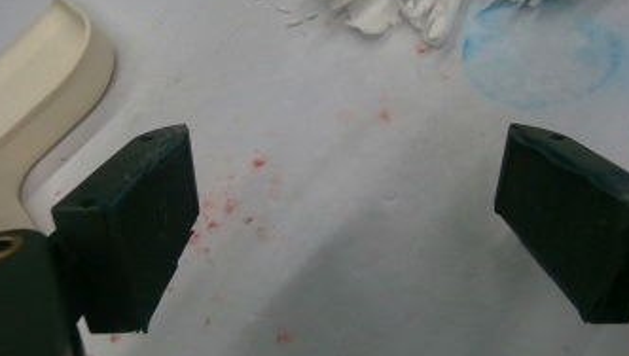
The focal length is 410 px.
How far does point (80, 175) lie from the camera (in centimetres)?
16.9

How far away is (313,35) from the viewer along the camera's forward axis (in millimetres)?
164

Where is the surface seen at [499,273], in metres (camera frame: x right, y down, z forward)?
(0.047, 0.024, 0.103)

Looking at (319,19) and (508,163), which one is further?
(319,19)

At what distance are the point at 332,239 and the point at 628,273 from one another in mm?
73

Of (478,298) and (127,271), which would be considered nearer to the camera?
(127,271)

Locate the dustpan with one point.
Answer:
[10, 120]

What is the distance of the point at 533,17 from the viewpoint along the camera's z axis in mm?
135

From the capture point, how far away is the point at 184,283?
0.430ft

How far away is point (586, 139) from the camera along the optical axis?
0.366 feet

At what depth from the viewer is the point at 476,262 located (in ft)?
0.348

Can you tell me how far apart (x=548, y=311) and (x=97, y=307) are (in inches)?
3.82

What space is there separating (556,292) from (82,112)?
18.9 centimetres

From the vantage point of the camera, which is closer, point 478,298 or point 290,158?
point 478,298

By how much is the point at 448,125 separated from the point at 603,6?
0.065 meters

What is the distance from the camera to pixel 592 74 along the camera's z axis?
12.0 cm

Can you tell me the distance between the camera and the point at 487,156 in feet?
0.388

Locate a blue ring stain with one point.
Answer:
(539,53)

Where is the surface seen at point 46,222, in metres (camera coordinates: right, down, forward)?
(-0.105, 0.017, 0.163)
